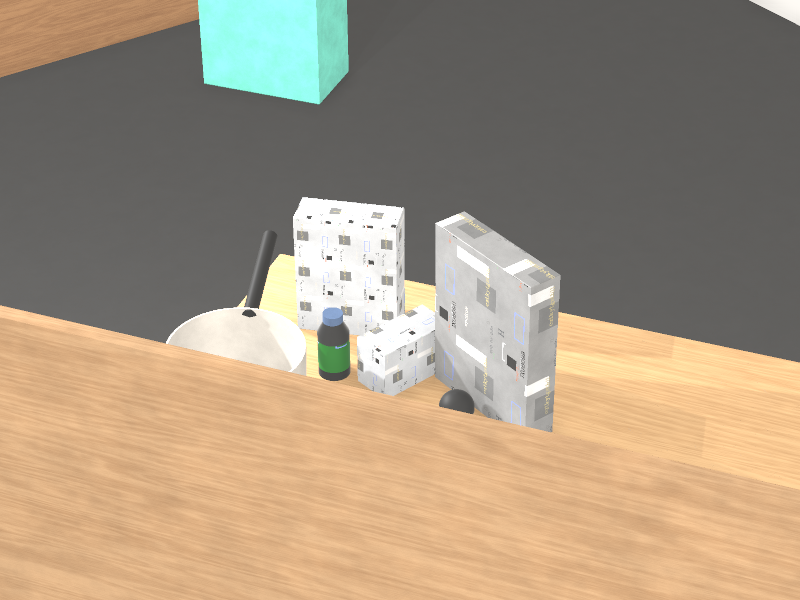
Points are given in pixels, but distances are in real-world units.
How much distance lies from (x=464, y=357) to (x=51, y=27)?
3.218 metres

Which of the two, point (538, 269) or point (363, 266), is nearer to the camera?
point (538, 269)

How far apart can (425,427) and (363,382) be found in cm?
83.6

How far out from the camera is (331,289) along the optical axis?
2.754m

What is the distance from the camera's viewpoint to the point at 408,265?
15.123ft

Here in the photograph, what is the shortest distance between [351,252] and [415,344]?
0.176 meters

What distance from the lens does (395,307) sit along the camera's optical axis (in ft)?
9.018

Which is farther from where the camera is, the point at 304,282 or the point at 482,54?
the point at 482,54

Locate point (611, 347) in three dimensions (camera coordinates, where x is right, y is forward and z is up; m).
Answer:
(0.320, 2.763, -0.072)

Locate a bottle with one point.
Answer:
(333, 346)

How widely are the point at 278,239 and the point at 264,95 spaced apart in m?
0.789

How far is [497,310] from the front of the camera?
250.2 cm

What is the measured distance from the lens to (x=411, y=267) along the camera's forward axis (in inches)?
181.18

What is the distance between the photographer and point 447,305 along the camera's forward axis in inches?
102.51

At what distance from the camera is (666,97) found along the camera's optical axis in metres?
5.335

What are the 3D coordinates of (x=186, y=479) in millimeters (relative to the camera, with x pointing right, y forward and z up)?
(-237, 2026, -199)

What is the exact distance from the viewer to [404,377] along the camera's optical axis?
8.742 ft

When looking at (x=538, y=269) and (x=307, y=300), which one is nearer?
(x=538, y=269)
